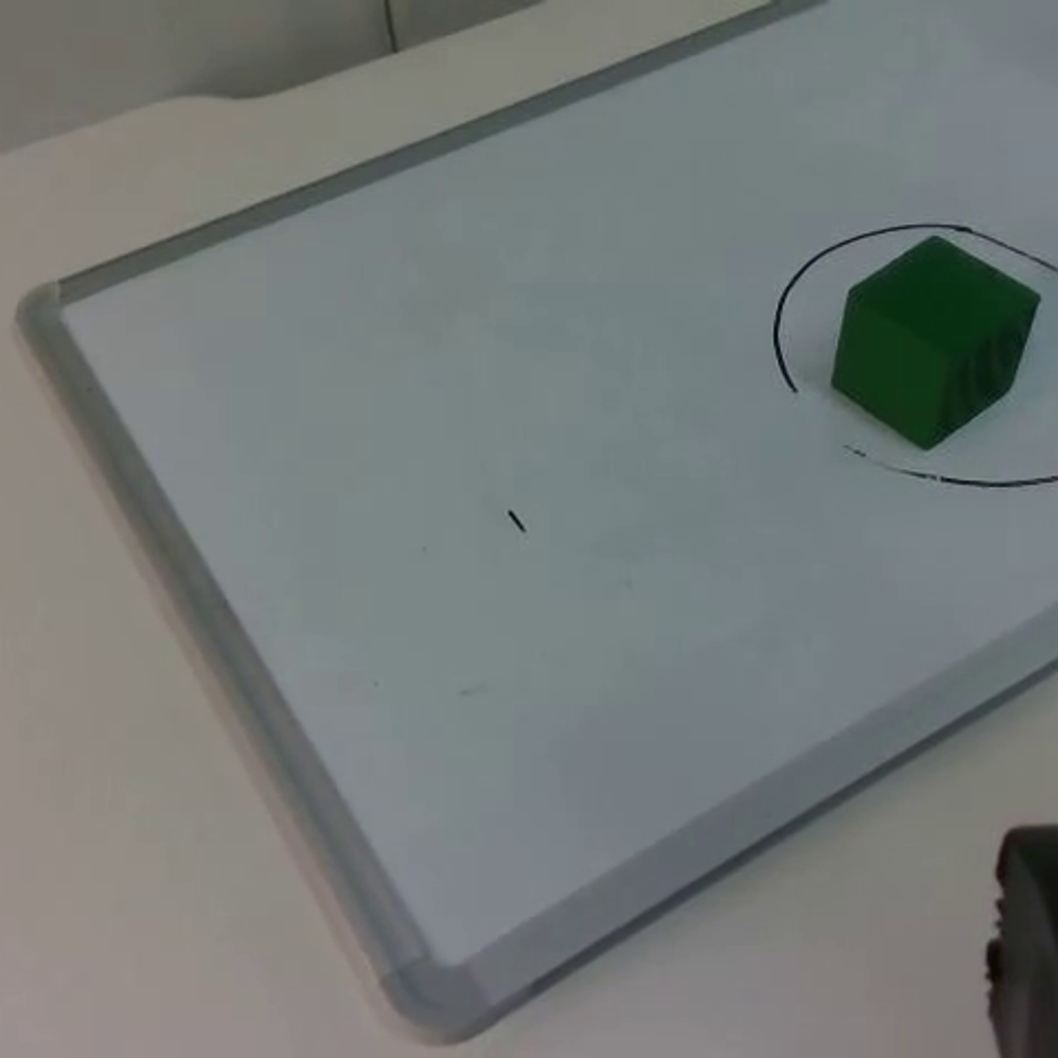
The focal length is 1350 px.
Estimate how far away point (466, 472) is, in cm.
52.2
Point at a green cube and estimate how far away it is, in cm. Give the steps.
Position in the image: (937, 325)
Endpoints: (882, 422), (977, 258)
Size in the image = √((977 − 882)² + (422 − 258)²) = 190 px
Physical size ≈ 6.9 cm
Distance from the camera = focal length × physical size / size in the image = 1350 × 6.9 / 190 = 49.0 cm
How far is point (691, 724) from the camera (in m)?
0.444
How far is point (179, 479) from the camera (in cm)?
52.9
